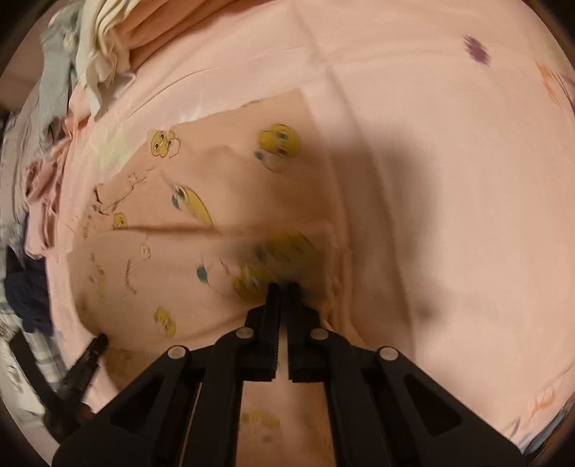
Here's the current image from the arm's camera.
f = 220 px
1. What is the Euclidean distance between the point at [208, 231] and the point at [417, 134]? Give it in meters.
0.111 m
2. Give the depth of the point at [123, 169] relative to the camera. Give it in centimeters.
13.1 cm
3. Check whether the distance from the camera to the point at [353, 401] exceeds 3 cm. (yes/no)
Yes
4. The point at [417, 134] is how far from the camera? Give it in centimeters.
7.5 cm
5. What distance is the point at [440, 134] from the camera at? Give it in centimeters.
7.1 cm
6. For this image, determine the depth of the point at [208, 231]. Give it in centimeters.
11.2 cm
